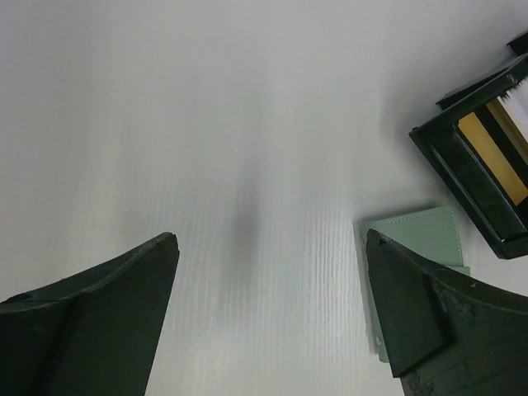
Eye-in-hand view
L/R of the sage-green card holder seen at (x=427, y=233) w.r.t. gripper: right
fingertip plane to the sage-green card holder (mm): 60
